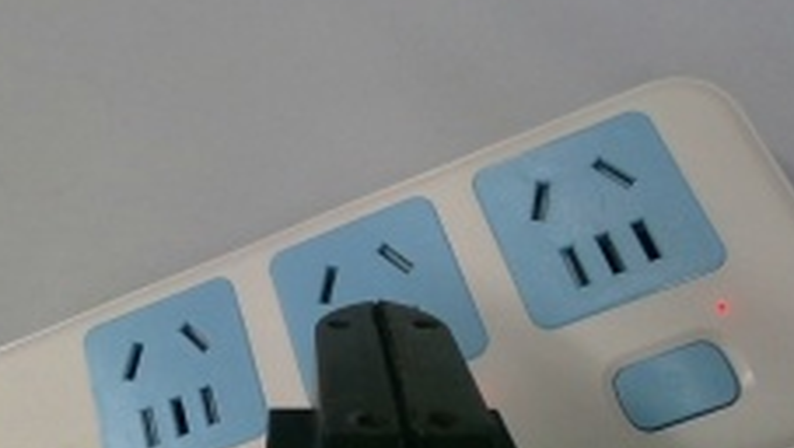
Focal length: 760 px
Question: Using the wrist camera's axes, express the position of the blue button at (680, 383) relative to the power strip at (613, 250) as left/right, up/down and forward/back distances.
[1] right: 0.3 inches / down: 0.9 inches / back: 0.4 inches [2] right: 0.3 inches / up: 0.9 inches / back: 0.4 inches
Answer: [1]

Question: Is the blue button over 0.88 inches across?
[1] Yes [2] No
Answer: [2]

